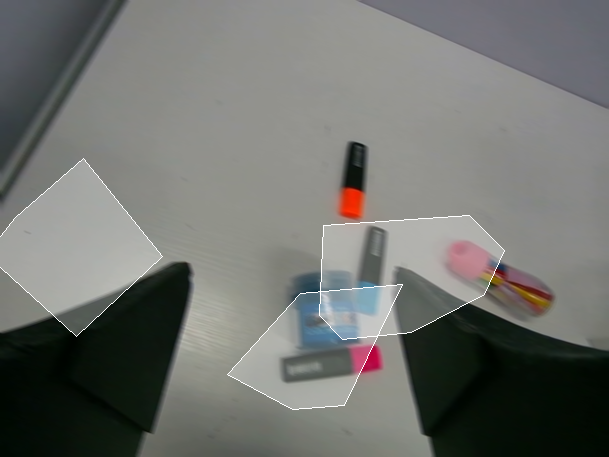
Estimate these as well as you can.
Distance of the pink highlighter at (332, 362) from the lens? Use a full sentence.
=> The distance between the lens and the pink highlighter at (332, 362) is 37.9 cm.
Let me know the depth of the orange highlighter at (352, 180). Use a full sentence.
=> The distance from the camera to the orange highlighter at (352, 180) is 45.9 cm.
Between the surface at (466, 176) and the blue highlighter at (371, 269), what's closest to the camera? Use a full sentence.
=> Between the surface at (466, 176) and the blue highlighter at (371, 269), the lens is nearest to the blue highlighter at (371, 269).
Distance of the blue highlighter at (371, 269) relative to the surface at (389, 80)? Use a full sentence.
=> The distance separating the surface at (389, 80) and the blue highlighter at (371, 269) is roughly 30.0 cm.
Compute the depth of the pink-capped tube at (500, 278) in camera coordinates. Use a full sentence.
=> From the viewpoint of this photo, the pink-capped tube at (500, 278) is 44.0 cm away.
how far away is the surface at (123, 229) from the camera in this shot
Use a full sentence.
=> The image puts the surface at (123, 229) at a depth of 38.3 cm.
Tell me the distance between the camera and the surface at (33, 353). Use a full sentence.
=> The surface at (33, 353) has a depth from the camera of 6.5 cm.
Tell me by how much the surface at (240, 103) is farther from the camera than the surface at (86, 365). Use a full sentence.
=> From the camera, the surface at (240, 103) is more distant than the surface at (86, 365) by 39.0 cm.
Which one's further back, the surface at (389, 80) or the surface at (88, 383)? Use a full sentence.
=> Seen from the camera, of the surface at (389, 80) and the surface at (88, 383) the further one is the surface at (389, 80).
